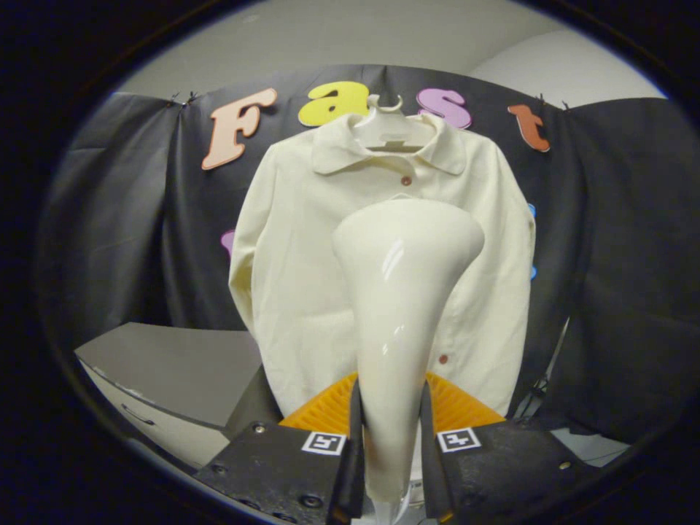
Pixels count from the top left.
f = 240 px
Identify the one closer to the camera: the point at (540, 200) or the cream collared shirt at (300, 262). The cream collared shirt at (300, 262).
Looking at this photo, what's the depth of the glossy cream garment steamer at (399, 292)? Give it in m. About 0.108 m.
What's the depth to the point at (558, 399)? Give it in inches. About 23.7 in.
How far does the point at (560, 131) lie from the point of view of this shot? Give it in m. About 0.561 m.
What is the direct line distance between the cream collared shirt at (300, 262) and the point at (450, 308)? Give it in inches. About 7.8 in.
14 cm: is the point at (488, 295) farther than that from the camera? Yep.
